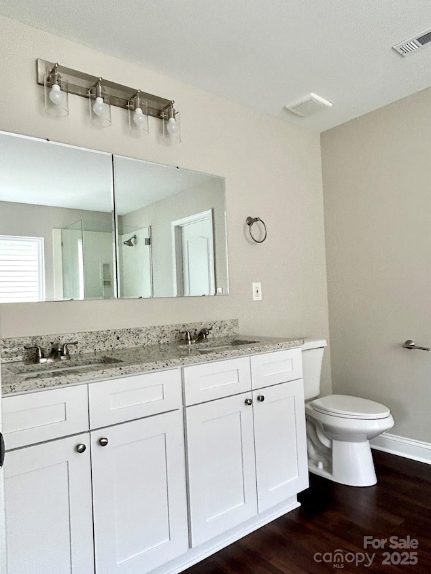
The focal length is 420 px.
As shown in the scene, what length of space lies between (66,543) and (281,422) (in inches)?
43.2

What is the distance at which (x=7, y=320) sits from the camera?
1.84 meters

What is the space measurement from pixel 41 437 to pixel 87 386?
0.70ft

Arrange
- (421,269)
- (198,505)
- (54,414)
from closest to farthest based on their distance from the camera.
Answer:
(54,414)
(198,505)
(421,269)

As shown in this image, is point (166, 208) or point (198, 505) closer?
point (198, 505)

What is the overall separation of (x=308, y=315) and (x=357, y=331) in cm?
37

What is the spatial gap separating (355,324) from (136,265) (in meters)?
1.74

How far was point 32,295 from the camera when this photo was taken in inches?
74.5

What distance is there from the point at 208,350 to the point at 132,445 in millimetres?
598

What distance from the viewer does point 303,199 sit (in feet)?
10.3

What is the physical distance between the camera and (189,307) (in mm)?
2448

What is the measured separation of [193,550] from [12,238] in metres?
1.57

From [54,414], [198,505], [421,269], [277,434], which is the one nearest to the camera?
[54,414]

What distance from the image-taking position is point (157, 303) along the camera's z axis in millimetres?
2319

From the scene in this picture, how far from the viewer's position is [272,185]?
9.62 ft

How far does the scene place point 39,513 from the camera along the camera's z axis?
1342mm

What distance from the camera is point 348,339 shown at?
314 cm

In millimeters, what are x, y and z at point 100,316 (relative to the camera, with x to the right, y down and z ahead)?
(-577, 146, 2099)

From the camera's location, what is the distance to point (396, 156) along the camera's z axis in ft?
9.26

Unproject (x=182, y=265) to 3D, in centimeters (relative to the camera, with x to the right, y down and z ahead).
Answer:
(-19, -12, 242)

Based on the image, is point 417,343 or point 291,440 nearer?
point 291,440

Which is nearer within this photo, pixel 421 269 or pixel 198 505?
pixel 198 505

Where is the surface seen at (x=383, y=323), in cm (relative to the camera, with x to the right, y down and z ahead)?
(117, 25, 291)
